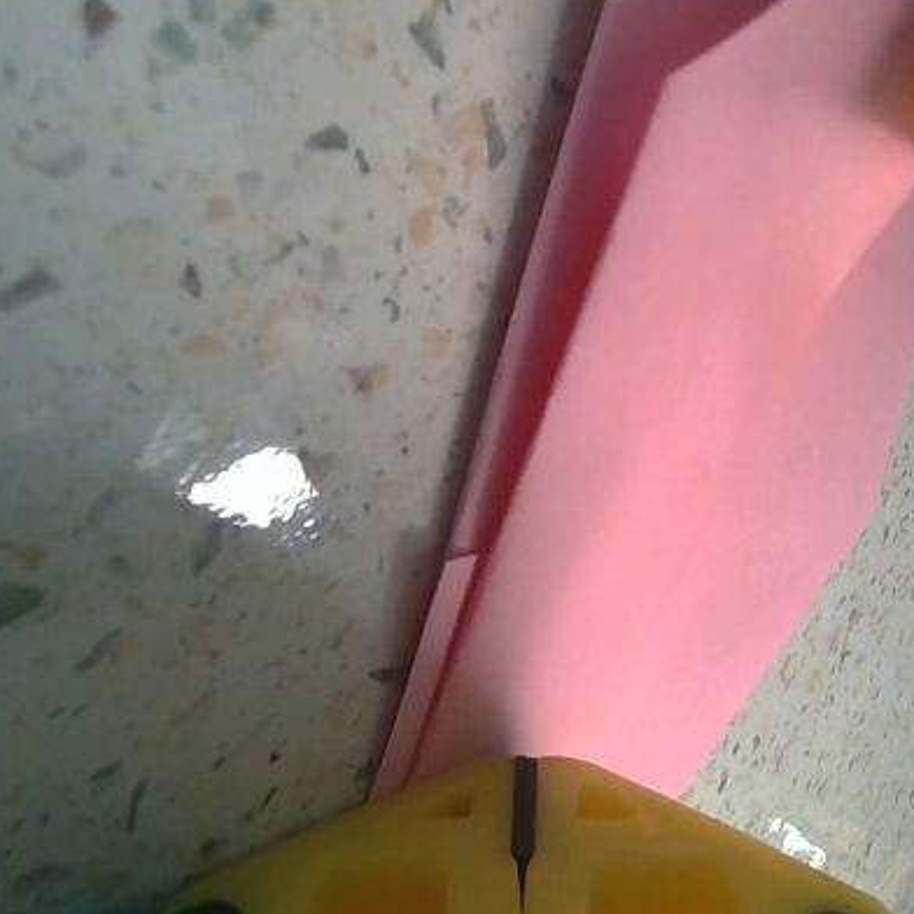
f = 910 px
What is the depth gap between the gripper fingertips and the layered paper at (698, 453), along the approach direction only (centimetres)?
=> 2.4 centimetres.
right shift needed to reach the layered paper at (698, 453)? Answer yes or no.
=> Yes.
